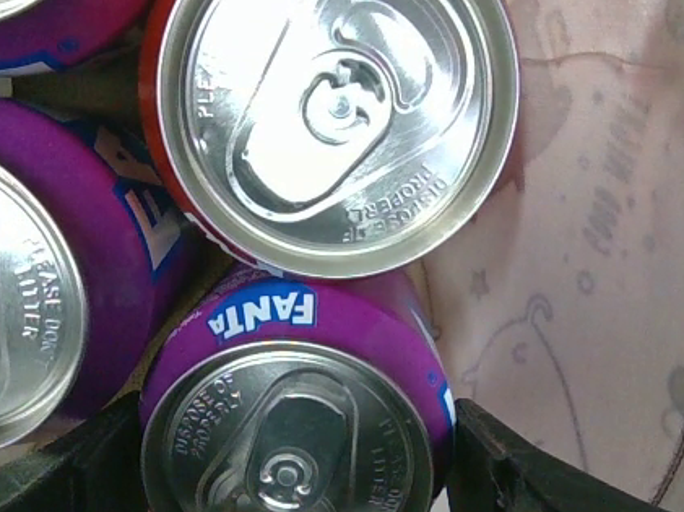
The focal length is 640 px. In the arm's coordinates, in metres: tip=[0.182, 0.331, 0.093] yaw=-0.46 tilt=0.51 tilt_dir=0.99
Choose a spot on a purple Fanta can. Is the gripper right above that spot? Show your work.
Purple Fanta can: at (285, 490)
Going straight down, the gripper lands at: (315, 402)
Error right in the image ≈ -0.006 m
Error up in the image ≈ 0.006 m (as if seen from straight overhead; perspective puts the point's pixel below the landing spot)
Image right, in the arm's axes = (cos(yaw), sin(yaw)) = (cos(-0.46), sin(-0.46)) = (0.896, -0.444)
Image up, in the arm's axes = (-sin(yaw), cos(yaw)) = (0.444, 0.896)
Move = error right × image right + error up × image up = -0.006 × (0.896, -0.444) + 0.006 × (0.444, 0.896) = (-0.003, 0.008) m
New position = tip + move = (0.182, 0.331) + (-0.003, 0.008) = (0.179, 0.339) m
Distance to move = √((-0.003)² + 0.008²) = 0.009 m
Lined up (within 0.02 m)? 0.009 < 0.02, so yes
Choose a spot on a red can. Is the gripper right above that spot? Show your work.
Red can: at (333, 91)
Going straight down, the gripper lands at: (315, 402)
Error right in the image ≈ 0.002 m
Error up in the image ≈ 0.068 m
Image right, in the arm's axes = (cos(yaw), sin(yaw)) = (cos(-0.46), sin(-0.46)) = (0.896, -0.444)
Image up, in the arm's axes = (-sin(yaw), cos(yaw)) = (0.444, 0.896)
Move = error right × image right + error up × image up = 0.002 × (0.896, -0.444) + 0.068 × (0.444, 0.896) = (0.032, 0.060) m
New position = tip + move = (0.182, 0.331) + (0.032, 0.060) = (0.214, 0.391) m
Distance to move = √(0.032² + 0.060²) = 0.068 m
Lined up (within 0.02 m)? 0.068 ≥ 0.02, so no
